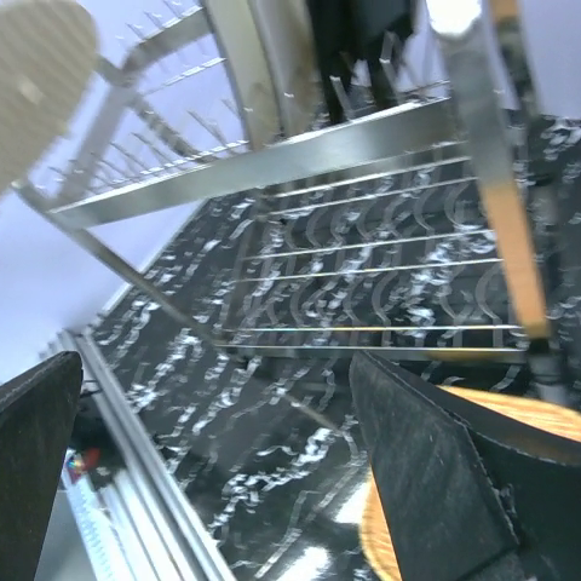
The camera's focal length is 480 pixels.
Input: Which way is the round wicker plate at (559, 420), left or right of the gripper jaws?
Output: Right.
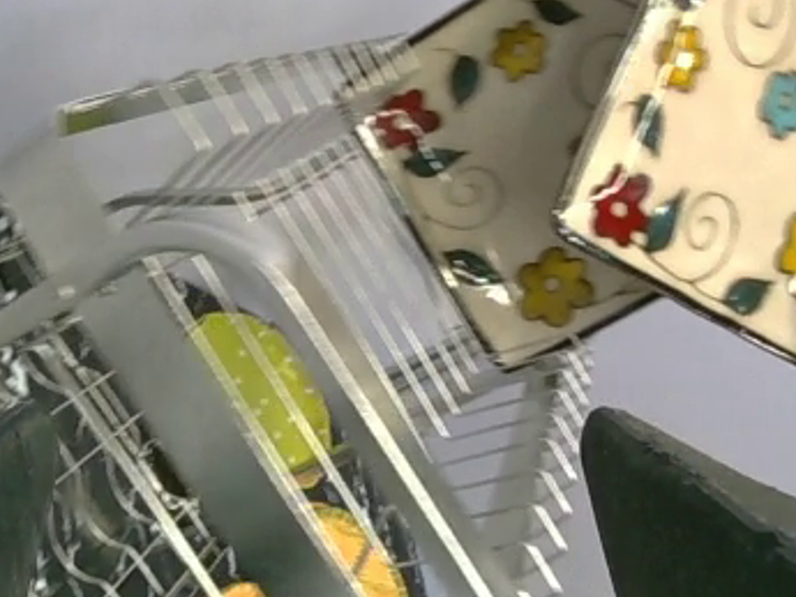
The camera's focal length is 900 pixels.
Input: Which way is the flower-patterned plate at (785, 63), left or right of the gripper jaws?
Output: Right.
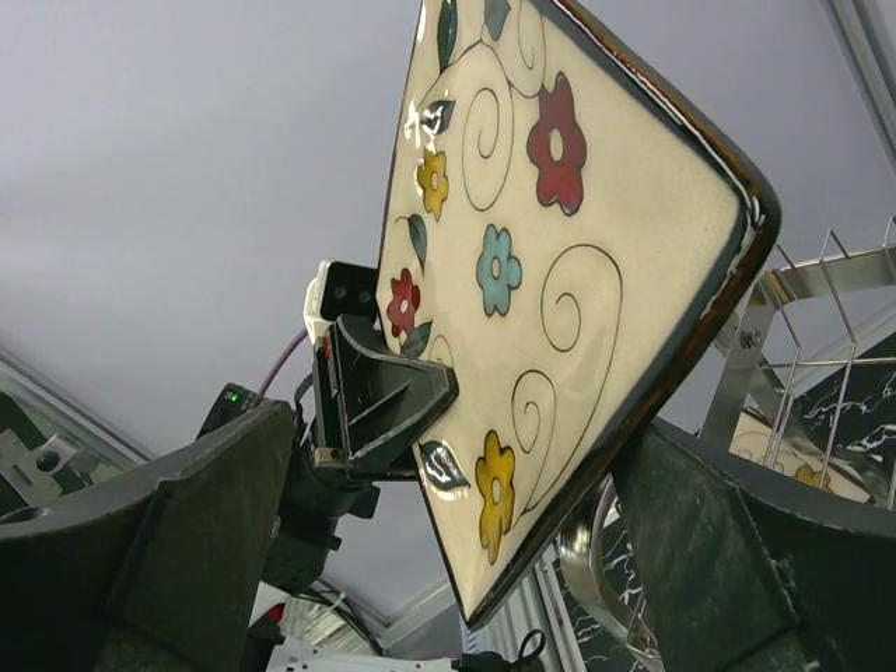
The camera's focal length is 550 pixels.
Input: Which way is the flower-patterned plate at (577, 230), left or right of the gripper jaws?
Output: Right.
